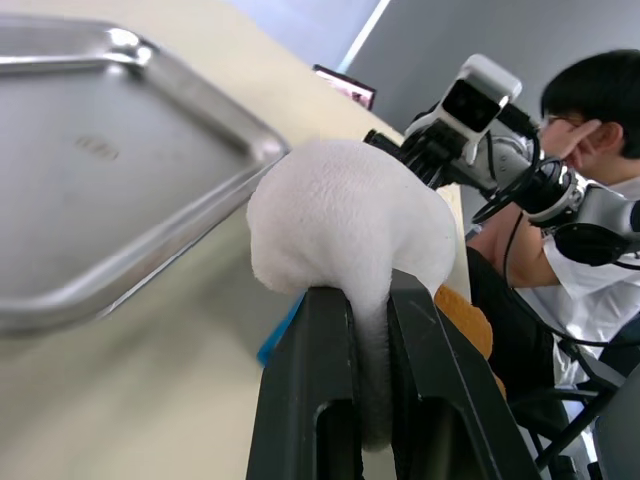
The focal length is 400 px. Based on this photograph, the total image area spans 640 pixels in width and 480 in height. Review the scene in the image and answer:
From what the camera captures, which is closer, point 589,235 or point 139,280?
point 139,280

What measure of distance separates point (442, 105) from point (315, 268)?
0.901 ft

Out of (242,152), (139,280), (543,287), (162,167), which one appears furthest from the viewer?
(543,287)

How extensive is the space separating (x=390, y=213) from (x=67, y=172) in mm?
231

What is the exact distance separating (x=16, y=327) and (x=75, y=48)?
26.7cm

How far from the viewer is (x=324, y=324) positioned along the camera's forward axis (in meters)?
0.065

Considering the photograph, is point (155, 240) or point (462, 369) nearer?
point (462, 369)

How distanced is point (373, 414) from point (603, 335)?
3.677 feet

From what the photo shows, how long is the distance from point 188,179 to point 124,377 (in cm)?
16.8

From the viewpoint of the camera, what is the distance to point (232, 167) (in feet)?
1.122

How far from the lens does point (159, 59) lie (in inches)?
14.88

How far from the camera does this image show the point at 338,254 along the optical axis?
76mm

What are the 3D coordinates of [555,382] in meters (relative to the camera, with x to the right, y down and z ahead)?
(0.573, 0.349, 0.949)

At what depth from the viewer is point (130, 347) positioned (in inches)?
6.93

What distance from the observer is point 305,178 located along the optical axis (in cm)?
8.5

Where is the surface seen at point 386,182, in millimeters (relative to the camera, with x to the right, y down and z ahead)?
(14, -12, 85)

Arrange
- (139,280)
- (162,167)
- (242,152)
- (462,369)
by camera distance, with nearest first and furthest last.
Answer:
1. (462,369)
2. (139,280)
3. (162,167)
4. (242,152)

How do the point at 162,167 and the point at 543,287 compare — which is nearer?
the point at 162,167

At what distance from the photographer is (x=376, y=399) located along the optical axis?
2.78 inches

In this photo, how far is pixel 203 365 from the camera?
190 mm

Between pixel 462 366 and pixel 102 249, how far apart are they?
20.2 cm

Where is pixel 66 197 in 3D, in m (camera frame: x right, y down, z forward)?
(-0.145, -0.024, 0.221)

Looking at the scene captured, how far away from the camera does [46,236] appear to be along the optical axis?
0.195 metres
